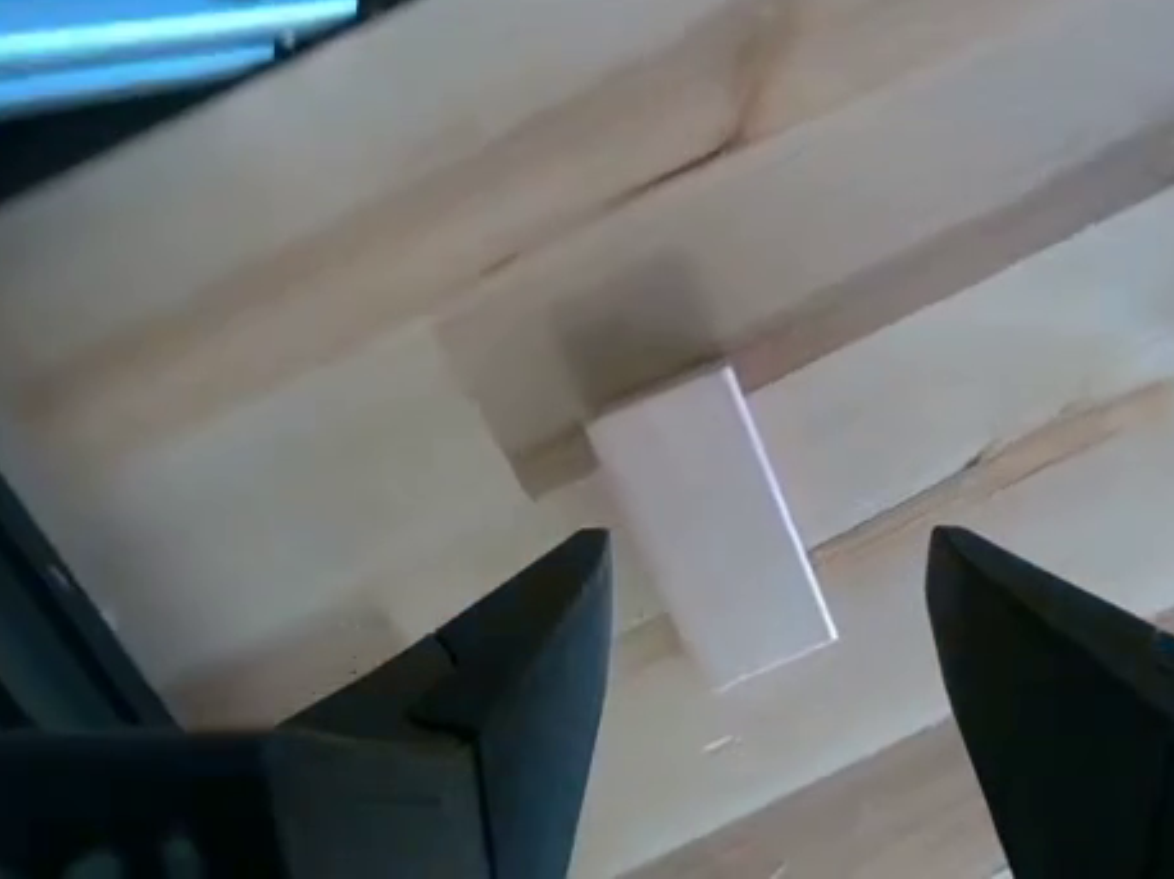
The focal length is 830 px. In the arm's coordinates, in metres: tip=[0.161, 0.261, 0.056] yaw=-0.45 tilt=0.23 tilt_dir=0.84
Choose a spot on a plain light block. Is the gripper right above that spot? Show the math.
Plain light block: at (711, 552)
Going straight down, the gripper lands at: (740, 475)
Error right in the picture: about -0.005 m
Error up in the picture: about -0.016 m
Picture right, in the arm's axes = (cos(yaw), sin(yaw)) = (cos(-0.45), sin(-0.45)) = (0.900, -0.435)
Picture up, in the arm's axes = (-sin(yaw), cos(yaw)) = (0.435, 0.900)
Move = error right * picture right + error up * picture up = -0.005 * (0.900, -0.435) + (-0.016) * (0.435, 0.900) = (-0.011, -0.012) m
New position = tip + move = (0.161, 0.261) + (-0.011, -0.012) = (0.150, 0.249) m
Length of the move = sqrt((-0.011)^2 + (-0.012)^2) = 0.016 m
Lined up (within 0.02 m)? 0.016 < 0.02, so yes
